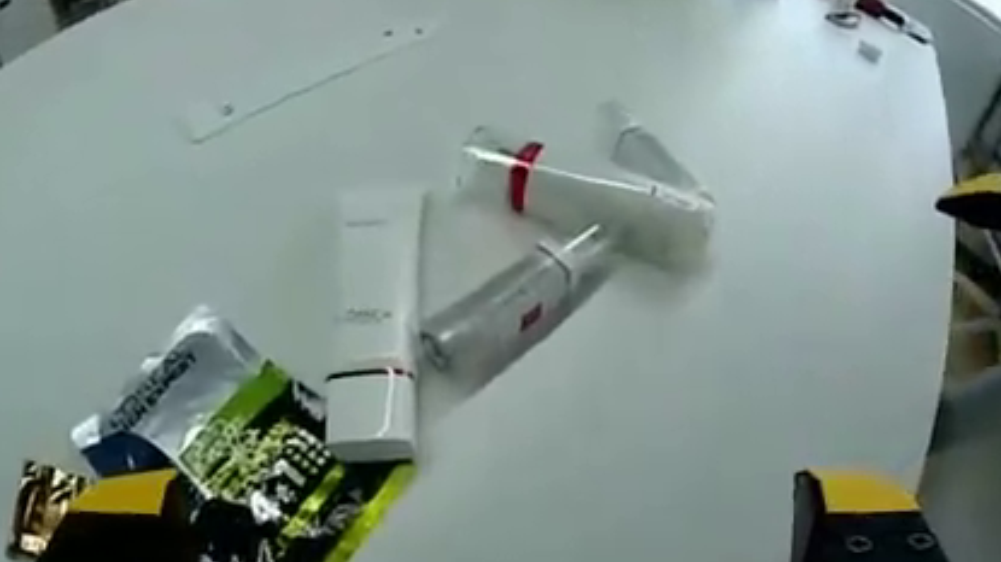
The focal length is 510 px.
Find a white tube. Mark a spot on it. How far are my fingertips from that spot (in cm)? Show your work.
Where the fingertips would meet: pixel (484, 444), depth ≈ 12.4 cm
White tube: pixel (370, 391), depth ≈ 21.5 cm
Ahead = object depth - fingertip depth = 21.5 - 12.4 = 9.1 cm
Right of the fingertips ≈ -5.2 cm
Down from the fingertips ≈ 1.3 cm
Distance = √(ahead² + right² + down²) = √(9.1² + (-5.2)² + 1.3²) = 10.6 cm
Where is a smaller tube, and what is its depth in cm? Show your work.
Pixel: (488, 322)
Opposite edges: (502, 271), (537, 323)
Size in the image = √((537 - 502)² + (323 - 271)²) = 63 px
Real size ≈ 3.3 cm
Depth = focal length × real size / size in the image = 510 × 3.3 / 63 = 26.7 cm
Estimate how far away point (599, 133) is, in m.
0.414
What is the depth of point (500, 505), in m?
0.213
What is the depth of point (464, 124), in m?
0.409
